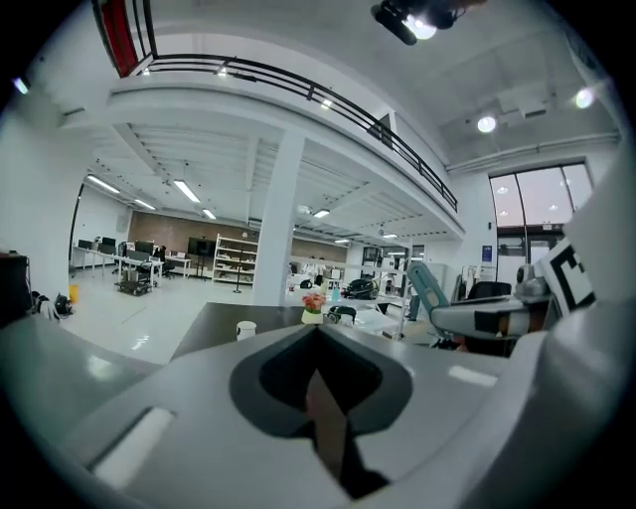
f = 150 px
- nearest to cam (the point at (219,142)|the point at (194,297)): the point at (219,142)
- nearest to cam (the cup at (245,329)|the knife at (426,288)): the knife
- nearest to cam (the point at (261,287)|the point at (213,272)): the point at (261,287)
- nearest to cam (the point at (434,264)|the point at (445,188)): the point at (445,188)
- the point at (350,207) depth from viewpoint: 3.46 m
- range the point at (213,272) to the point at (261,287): 4.88 m
